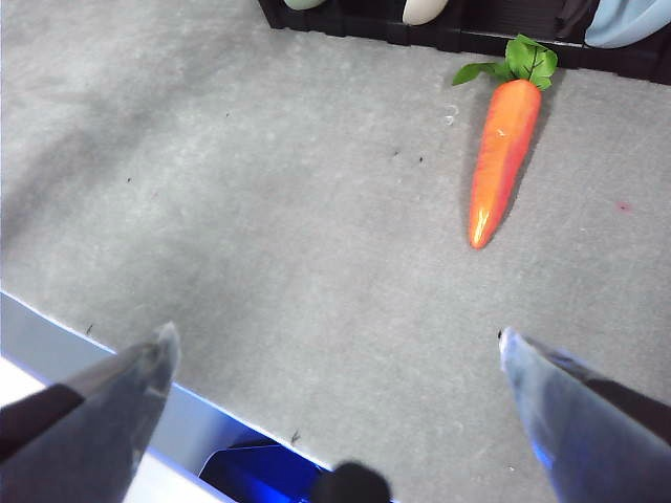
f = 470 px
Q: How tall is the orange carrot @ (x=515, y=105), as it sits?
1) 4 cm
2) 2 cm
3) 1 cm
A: 1
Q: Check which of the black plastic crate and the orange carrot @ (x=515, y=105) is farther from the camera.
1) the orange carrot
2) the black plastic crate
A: 2
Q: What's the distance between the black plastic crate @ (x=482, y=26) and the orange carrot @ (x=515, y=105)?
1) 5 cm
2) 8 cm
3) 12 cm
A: 3
